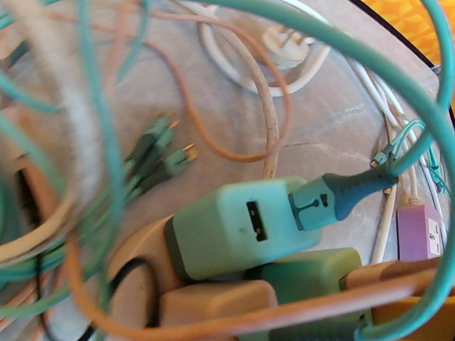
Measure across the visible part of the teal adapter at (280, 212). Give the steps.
Real size ≈ 2.5 cm
Edge pixels: (270, 179), (294, 252)
Size in pixels = √((294 − 270)² + (252 − 179)²) = 77 px
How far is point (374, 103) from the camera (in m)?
0.323
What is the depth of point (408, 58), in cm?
44.7
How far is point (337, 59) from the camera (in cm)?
29.6
